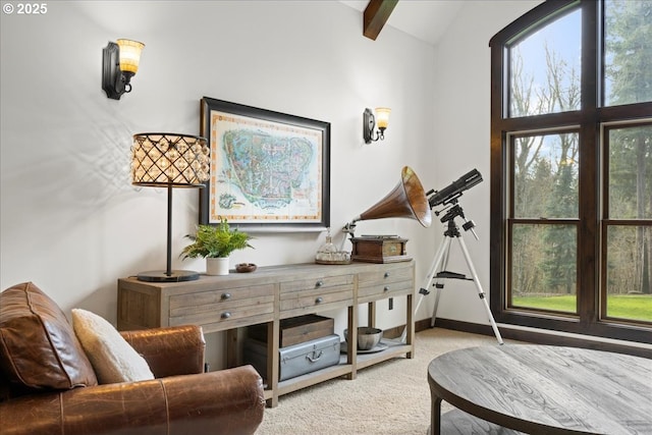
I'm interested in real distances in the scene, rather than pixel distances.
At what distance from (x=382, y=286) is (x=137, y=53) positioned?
2.22 m

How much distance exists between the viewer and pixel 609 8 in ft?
13.8

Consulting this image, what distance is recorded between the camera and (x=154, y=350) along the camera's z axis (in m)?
2.07

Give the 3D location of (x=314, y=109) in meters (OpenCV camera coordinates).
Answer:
(-0.09, -0.82, 3.88)

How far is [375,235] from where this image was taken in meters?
4.07

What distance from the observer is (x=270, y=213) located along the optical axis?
351 cm

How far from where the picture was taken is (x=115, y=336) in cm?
176

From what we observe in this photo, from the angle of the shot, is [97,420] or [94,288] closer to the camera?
[97,420]

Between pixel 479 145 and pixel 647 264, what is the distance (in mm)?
1712

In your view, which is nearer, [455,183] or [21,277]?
[21,277]

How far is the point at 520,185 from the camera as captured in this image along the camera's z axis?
4684mm

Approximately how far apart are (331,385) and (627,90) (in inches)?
128

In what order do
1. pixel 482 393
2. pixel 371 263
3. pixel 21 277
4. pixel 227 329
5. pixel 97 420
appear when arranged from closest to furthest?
pixel 97 420, pixel 482 393, pixel 21 277, pixel 227 329, pixel 371 263

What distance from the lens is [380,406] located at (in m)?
3.02

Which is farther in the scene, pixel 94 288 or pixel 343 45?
pixel 343 45

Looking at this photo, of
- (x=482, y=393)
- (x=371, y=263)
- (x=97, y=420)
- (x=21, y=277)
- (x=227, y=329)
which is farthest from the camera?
(x=371, y=263)

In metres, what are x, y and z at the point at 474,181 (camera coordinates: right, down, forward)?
(1.23, -0.29, 4.23)

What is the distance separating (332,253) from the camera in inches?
143

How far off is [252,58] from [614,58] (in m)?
2.94

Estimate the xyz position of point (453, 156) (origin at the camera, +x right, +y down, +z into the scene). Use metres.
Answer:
(1.25, -0.60, 5.02)

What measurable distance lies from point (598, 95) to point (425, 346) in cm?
252

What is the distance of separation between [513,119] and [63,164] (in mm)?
3711

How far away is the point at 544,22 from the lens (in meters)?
4.53
